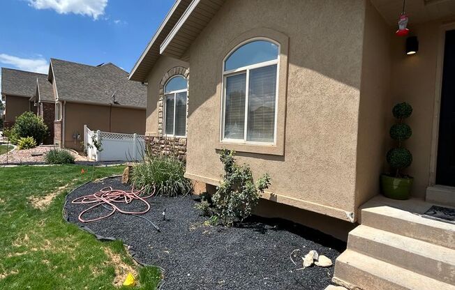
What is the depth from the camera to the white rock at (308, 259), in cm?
366.0
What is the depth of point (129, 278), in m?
3.447
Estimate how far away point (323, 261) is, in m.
3.664
